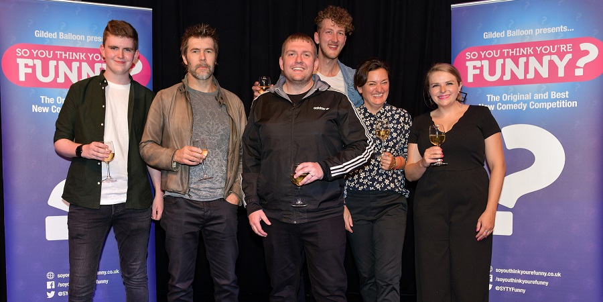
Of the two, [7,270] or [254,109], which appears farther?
[7,270]

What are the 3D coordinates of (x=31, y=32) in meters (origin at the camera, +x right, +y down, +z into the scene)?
(-2.15, -0.94, 3.95)

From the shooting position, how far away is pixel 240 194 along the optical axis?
127 inches

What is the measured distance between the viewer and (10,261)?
12.8ft

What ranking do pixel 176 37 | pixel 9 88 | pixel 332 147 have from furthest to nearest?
1. pixel 176 37
2. pixel 9 88
3. pixel 332 147

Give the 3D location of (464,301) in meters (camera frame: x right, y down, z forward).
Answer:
(1.01, 0.93, 3.07)

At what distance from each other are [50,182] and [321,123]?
97.0 inches

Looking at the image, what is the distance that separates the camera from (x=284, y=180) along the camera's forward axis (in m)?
2.85

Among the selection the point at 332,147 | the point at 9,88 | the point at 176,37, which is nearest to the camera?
the point at 332,147

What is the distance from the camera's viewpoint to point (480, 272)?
3068 mm

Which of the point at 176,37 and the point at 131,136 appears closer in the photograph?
the point at 131,136

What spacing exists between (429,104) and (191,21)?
2.48 meters

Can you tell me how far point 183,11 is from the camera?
4.91m

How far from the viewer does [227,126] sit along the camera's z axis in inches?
128

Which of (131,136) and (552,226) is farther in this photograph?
(552,226)

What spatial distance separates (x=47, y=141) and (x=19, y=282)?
3.73ft

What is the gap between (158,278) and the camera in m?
4.96

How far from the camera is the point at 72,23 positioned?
4031mm

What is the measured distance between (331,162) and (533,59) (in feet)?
7.12

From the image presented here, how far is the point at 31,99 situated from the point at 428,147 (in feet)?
10.1

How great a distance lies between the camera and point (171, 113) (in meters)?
3.21

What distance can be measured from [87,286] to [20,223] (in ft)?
4.00

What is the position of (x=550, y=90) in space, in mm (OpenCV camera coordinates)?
(1958, -472, 3891)
